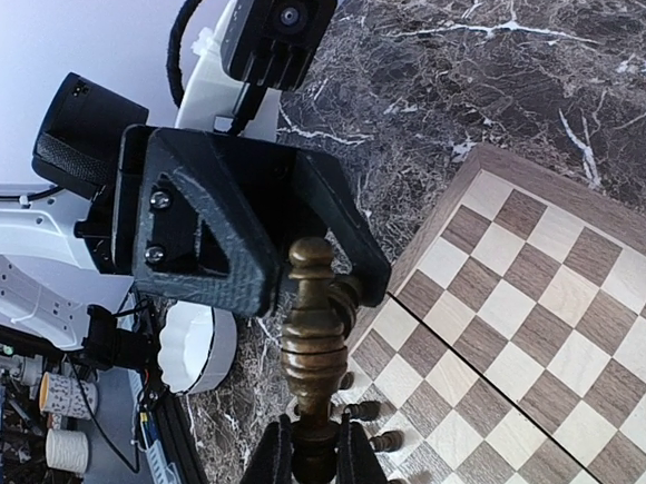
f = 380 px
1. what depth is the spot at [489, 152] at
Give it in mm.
276 millimeters
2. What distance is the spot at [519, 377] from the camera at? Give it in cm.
20.5 centimeters
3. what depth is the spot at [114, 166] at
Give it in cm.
19.5 centimeters
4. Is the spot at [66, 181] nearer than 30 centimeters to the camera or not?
Yes
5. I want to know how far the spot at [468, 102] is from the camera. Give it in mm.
336 millimeters
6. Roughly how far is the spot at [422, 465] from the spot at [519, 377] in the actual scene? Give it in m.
0.088 meters
